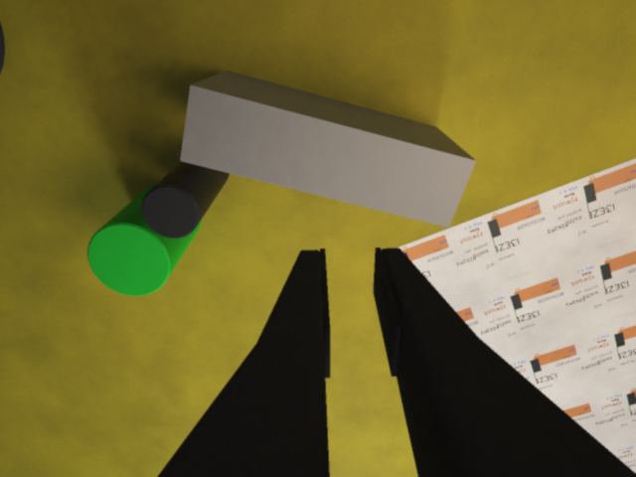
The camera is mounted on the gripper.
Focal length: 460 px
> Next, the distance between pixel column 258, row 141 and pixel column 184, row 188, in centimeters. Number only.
4.5
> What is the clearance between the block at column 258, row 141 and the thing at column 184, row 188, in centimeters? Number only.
1.4
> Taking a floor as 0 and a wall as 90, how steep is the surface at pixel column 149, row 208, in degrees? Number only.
0
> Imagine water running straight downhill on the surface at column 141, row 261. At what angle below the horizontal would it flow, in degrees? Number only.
0
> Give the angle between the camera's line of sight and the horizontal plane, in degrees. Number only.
66
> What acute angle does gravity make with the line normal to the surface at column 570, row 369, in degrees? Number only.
0
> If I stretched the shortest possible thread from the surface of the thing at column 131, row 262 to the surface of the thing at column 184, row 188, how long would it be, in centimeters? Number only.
0.7
